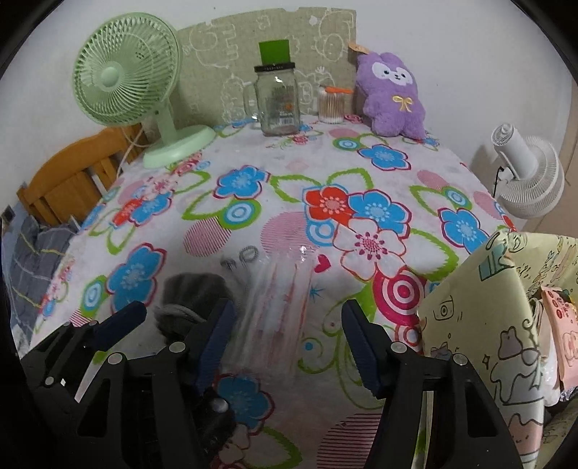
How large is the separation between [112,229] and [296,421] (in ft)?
1.076

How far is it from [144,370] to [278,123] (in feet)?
1.291

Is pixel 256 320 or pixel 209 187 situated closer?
pixel 256 320

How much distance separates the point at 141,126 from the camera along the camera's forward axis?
437 millimetres

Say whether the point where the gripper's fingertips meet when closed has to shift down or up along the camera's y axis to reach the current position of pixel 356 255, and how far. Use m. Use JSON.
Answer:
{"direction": "up", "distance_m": 0.029}

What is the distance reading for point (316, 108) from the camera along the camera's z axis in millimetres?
449

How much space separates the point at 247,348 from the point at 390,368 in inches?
4.09

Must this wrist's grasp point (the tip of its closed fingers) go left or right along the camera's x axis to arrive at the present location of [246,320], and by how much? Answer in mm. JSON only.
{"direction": "left", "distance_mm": 30}

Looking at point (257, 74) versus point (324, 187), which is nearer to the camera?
point (324, 187)

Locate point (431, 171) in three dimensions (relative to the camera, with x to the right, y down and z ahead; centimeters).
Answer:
(22.0, -11.6, 27.2)

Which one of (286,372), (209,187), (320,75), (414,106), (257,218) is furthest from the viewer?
(320,75)

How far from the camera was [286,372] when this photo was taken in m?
0.131

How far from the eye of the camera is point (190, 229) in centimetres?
22.8

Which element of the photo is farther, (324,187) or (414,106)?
(414,106)

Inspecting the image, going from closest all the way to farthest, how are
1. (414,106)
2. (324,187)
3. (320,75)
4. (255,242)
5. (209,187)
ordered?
(255,242) → (324,187) → (209,187) → (414,106) → (320,75)

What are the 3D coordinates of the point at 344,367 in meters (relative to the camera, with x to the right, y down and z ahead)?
(0.038, 0.080, 0.130)

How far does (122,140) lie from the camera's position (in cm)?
42.0

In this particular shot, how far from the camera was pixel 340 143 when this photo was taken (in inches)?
13.23

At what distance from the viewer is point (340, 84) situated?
1.313 ft

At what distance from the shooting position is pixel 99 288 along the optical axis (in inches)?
7.30

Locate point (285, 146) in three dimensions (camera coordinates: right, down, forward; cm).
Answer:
(-0.3, -16.7, 34.1)

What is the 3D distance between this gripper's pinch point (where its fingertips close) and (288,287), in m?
0.038

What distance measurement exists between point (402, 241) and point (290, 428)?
181 millimetres

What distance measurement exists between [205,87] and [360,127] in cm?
36.3

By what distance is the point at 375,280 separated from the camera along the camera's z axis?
0.170 m

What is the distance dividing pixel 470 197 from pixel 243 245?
30.9 centimetres

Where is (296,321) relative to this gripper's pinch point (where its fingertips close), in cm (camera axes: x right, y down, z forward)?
(0.5, 1.5, 2.0)
